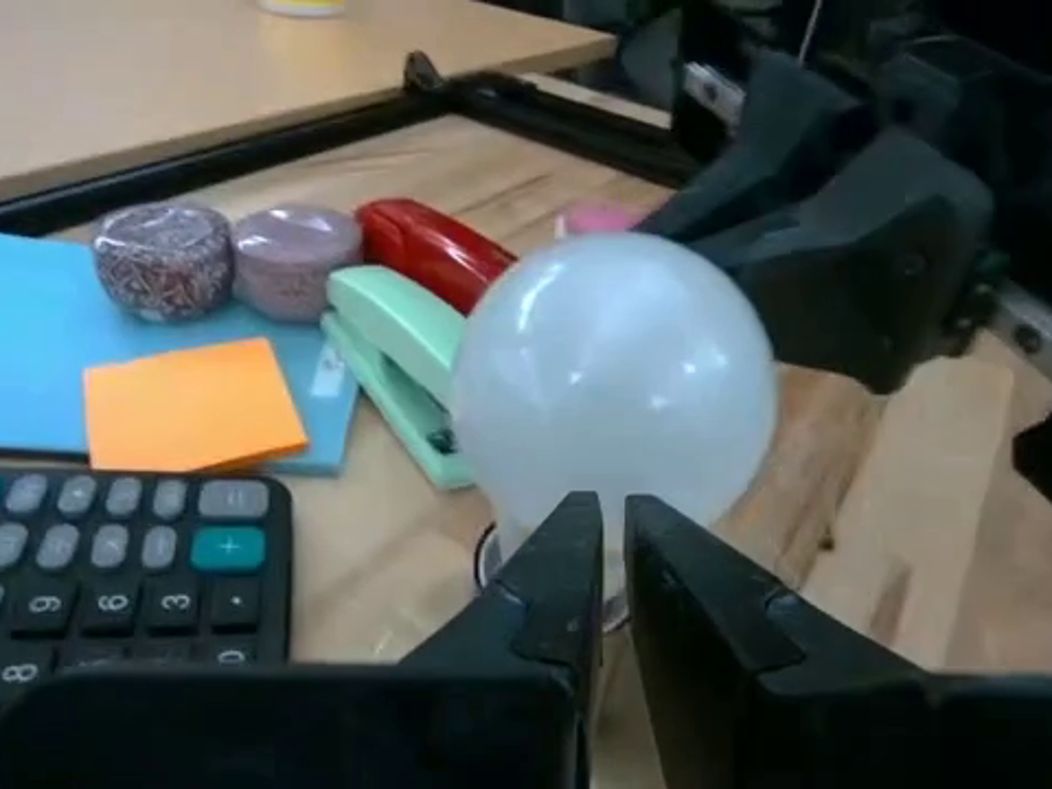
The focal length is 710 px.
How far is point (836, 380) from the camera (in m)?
0.380
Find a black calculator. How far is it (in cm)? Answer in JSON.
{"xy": [9, 577], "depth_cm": 19.8}
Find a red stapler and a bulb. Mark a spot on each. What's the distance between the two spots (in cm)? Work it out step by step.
Red stapler: pixel (419, 242), depth ~ 33.0 cm
Bulb: pixel (614, 375), depth ~ 12.0 cm
Gap across the image ~ 9.5 cm
Depth gap = 33.0 - 12.0 = 21.0 cm
Total distance = sqrt(gap across the image**2 + depth gap**2) = sqrt(9.5**2 + 21.0**2) = 23.0 cm
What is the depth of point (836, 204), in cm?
14.8
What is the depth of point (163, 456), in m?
0.259
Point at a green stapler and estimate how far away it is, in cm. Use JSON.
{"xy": [395, 329], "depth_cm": 28.6}
